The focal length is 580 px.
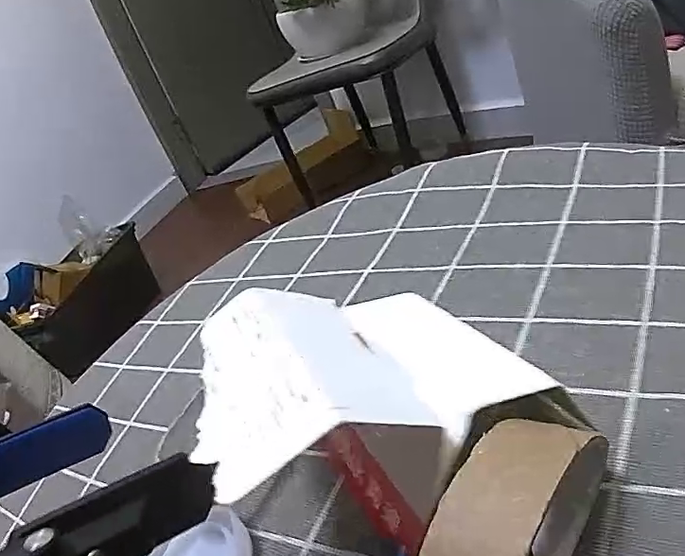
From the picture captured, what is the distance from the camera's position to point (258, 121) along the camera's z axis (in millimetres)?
2657

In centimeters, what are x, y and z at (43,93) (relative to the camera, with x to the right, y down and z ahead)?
(-114.1, -74.4, 192.3)

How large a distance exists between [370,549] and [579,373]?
0.273 ft

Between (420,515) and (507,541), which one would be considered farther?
(420,515)

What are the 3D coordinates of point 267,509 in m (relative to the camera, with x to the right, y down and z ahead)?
(-0.026, 0.071, 0.173)

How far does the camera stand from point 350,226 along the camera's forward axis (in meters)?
0.305

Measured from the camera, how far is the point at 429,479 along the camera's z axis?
116 mm

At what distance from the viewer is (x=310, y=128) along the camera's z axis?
8.154 ft

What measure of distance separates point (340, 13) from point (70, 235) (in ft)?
3.099

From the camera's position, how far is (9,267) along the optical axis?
5.975ft

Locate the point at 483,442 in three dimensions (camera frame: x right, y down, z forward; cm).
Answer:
(2.9, 3.3, 11.2)

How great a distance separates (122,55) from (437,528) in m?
2.502

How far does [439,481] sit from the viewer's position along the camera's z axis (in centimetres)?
11.5

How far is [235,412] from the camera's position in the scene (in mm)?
129

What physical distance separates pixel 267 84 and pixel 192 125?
1.175 m

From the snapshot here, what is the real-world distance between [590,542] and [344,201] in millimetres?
242

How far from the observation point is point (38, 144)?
191.6 cm

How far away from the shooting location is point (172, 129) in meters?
2.405

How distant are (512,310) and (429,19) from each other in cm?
138.6

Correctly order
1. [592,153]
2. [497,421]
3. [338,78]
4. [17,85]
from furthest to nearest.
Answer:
[17,85]
[338,78]
[592,153]
[497,421]

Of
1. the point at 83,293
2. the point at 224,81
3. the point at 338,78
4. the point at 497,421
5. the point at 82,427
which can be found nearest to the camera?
the point at 497,421

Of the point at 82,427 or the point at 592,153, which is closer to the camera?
the point at 82,427

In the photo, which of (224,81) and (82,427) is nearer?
(82,427)
